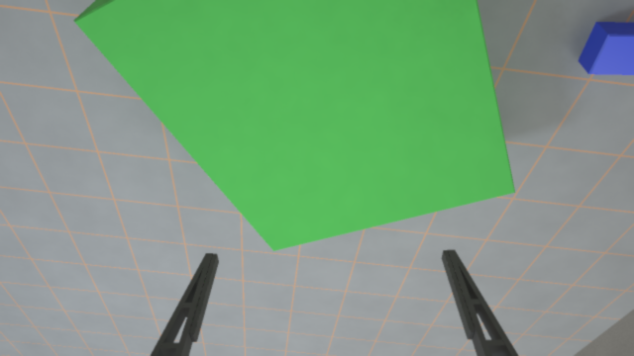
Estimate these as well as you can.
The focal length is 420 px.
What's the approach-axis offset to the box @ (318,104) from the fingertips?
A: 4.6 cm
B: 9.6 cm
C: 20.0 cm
B
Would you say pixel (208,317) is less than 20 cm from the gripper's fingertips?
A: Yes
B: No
B
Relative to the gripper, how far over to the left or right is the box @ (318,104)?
Left by 0.5 cm
